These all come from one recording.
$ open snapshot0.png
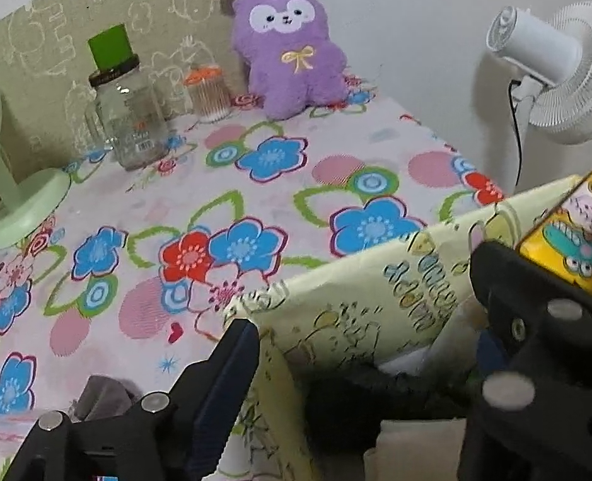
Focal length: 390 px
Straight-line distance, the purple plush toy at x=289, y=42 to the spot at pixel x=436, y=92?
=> 373 mm
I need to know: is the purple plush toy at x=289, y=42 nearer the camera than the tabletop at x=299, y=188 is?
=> Nope
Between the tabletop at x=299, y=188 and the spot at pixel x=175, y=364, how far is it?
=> 201 mm
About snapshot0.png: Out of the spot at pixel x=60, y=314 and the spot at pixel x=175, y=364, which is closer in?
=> The spot at pixel x=175, y=364
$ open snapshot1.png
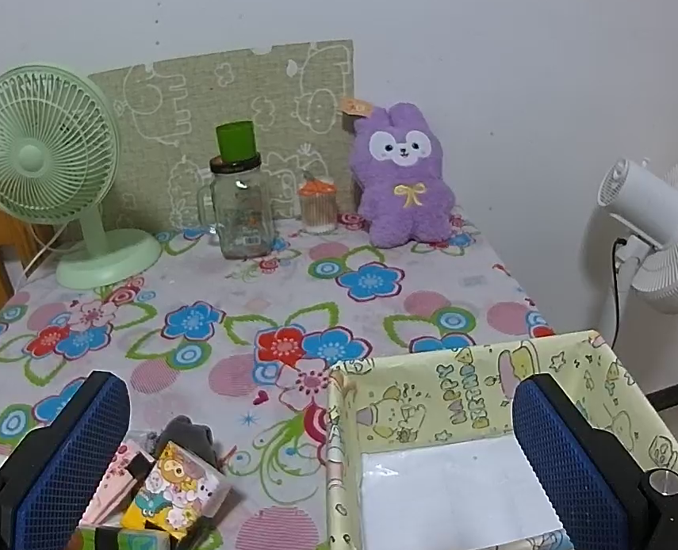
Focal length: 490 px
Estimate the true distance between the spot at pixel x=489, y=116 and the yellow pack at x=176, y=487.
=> 709 mm
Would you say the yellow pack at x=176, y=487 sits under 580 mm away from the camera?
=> Yep
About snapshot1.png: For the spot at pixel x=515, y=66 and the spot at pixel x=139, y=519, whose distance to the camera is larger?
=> The spot at pixel x=515, y=66
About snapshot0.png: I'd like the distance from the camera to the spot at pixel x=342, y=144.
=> 419 mm
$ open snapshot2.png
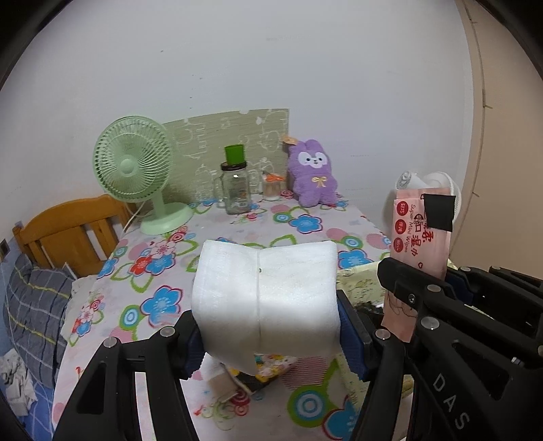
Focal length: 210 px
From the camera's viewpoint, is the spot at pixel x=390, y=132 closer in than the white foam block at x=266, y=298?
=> Nope
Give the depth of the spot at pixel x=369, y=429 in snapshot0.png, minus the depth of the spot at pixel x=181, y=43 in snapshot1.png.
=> -498 mm
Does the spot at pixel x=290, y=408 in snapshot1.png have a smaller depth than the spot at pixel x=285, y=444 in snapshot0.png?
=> Nope
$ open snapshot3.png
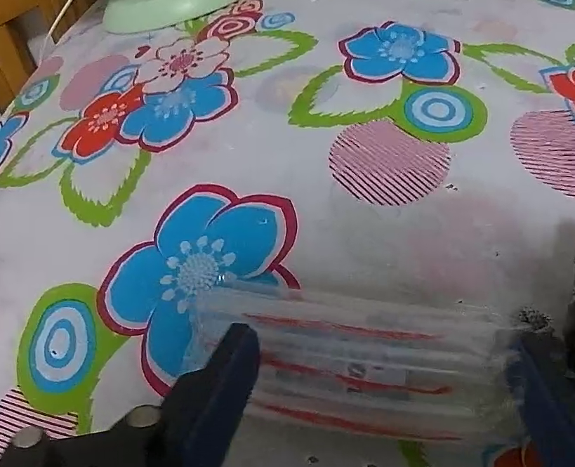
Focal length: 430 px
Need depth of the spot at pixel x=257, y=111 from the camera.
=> 222 mm
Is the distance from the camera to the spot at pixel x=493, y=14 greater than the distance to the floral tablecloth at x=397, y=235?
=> Yep
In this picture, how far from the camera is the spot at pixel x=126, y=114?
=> 246 mm
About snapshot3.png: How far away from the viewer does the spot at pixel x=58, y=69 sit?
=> 322 mm
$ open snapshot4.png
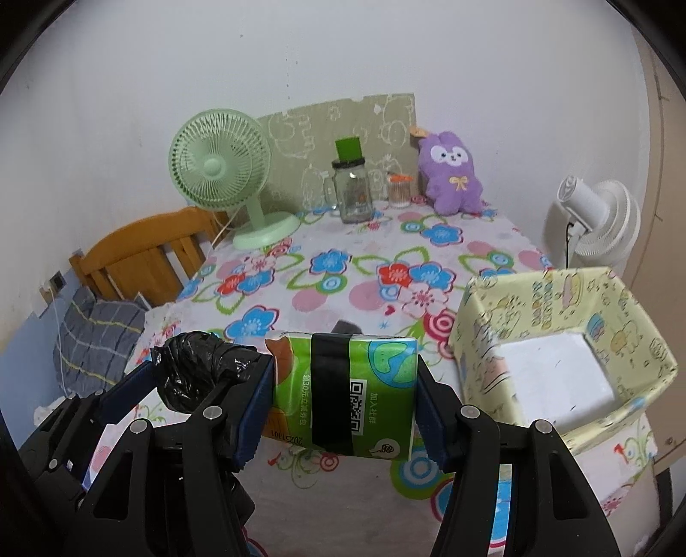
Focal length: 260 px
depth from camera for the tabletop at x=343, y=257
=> 460 mm
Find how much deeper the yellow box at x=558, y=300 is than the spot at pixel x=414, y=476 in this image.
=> 26 mm
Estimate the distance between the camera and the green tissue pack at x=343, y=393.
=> 100 mm
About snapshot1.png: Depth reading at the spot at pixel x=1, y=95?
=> 459 mm
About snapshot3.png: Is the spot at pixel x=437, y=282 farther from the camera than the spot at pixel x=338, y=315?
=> Yep
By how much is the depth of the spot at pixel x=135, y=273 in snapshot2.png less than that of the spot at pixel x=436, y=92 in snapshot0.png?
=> 311 mm
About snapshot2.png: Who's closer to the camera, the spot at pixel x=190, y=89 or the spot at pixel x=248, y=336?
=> The spot at pixel x=248, y=336
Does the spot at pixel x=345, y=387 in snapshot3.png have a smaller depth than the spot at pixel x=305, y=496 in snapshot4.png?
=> Yep
